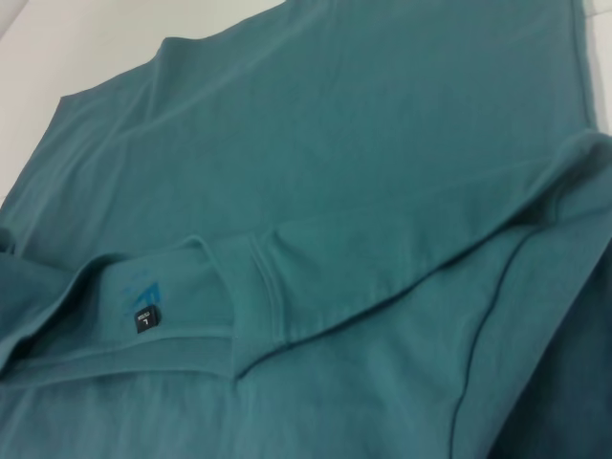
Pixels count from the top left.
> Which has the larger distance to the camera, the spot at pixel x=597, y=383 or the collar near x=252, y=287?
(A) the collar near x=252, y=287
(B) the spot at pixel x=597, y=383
(A) the collar near x=252, y=287
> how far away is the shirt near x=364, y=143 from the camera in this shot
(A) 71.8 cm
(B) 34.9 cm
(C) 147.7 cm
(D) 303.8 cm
(B) 34.9 cm
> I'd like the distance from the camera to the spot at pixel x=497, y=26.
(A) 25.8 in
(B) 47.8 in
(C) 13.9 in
(C) 13.9 in
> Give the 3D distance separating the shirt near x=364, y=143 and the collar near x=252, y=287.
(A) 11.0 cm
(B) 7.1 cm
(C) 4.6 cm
(A) 11.0 cm
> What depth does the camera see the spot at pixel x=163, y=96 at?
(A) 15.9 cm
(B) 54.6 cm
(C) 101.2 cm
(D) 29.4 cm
(B) 54.6 cm
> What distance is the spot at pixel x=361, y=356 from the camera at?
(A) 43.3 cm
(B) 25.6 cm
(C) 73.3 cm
(B) 25.6 cm
